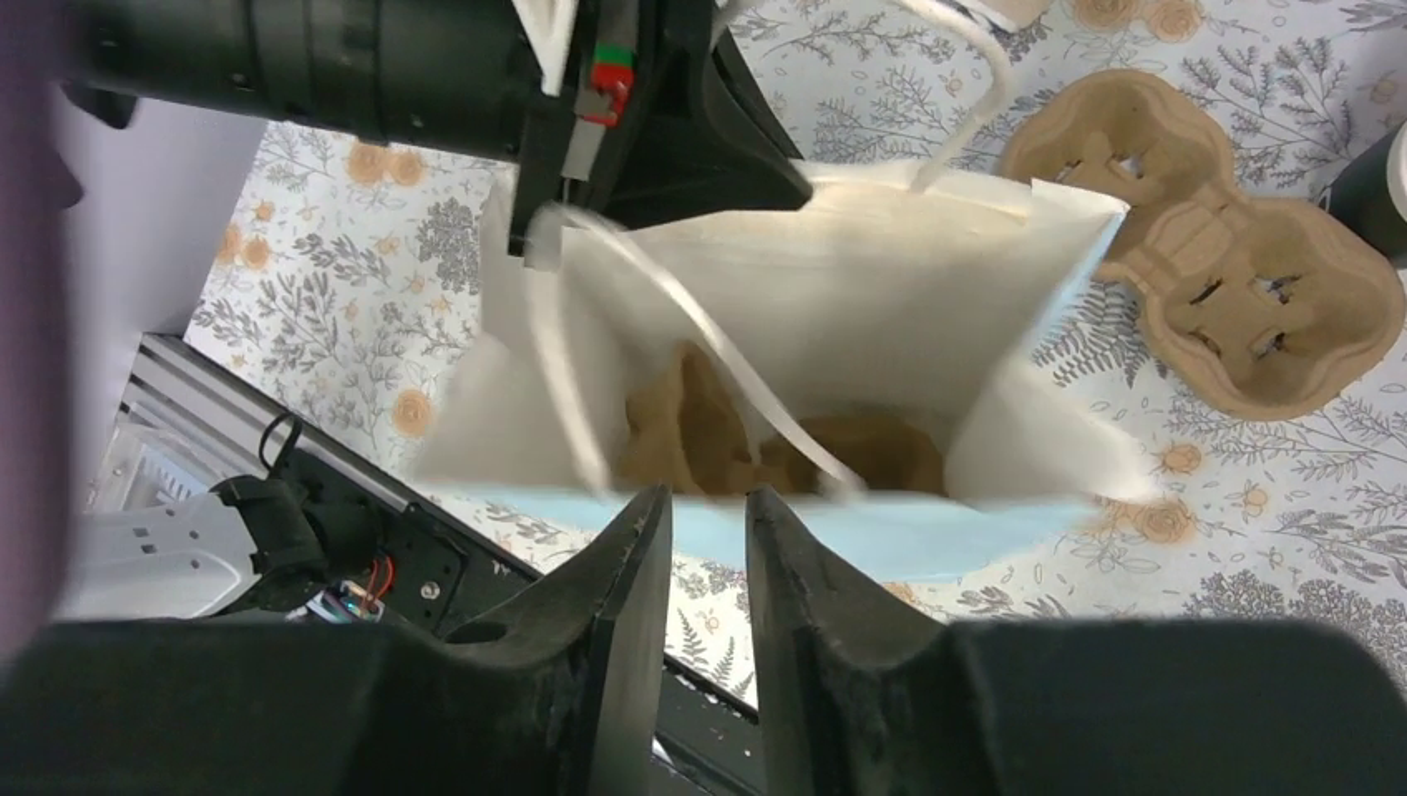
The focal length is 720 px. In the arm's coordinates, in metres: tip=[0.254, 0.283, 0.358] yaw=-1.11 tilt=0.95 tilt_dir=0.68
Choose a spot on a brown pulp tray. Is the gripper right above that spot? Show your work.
Brown pulp tray: at (1273, 294)
Spot straight below the gripper: (860, 453)
Offset right in the image: about 0.243 m
Offset up in the image: about 0.095 m
Image right, in the arm's axes = (cos(yaw), sin(yaw)) = (cos(-1.11), sin(-1.11)) = (0.445, -0.896)
Image up, in the arm's axes = (-sin(yaw), cos(yaw)) = (0.896, 0.445)
Move = offset right * image right + offset up * image up = 0.243 * (0.445, -0.896) + 0.095 * (0.896, 0.445) = (0.193, -0.175) m
Target = tip + move = (0.254, 0.283) + (0.193, -0.175) = (0.447, 0.108) m
Length of the move = sqrt(0.193^2 + (-0.175)^2) = 0.261 m
Lined up (within 0.02 m)? 0.261 >= 0.02, so no
